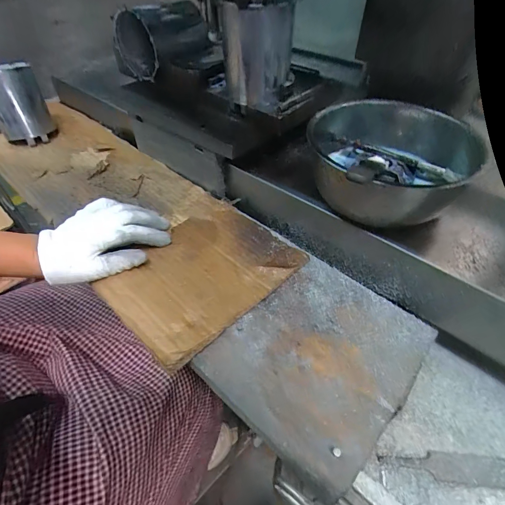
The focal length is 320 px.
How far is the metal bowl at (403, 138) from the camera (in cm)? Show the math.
Edges: (311, 158), (487, 158)
Actual size ≈ 21.4 cm
Size in the image = 487 - 311 = 176 px
Distance from the camera = focal length · actual size / size in the image = 320 · 21.4 / 176 = 38.9 cm
